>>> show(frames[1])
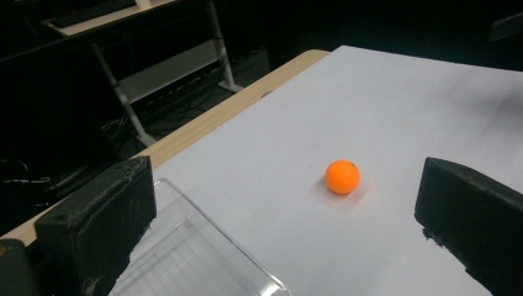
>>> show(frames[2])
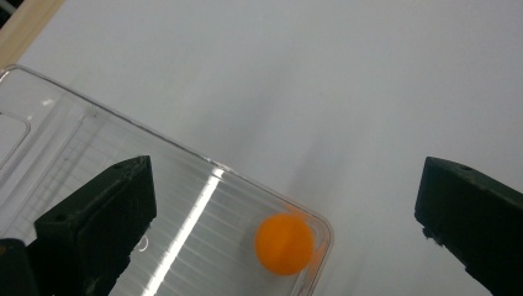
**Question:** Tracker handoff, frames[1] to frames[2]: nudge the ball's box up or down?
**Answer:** down

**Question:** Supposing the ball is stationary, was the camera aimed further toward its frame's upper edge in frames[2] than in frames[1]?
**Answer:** yes

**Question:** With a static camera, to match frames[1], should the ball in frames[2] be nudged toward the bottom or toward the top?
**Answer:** toward the top

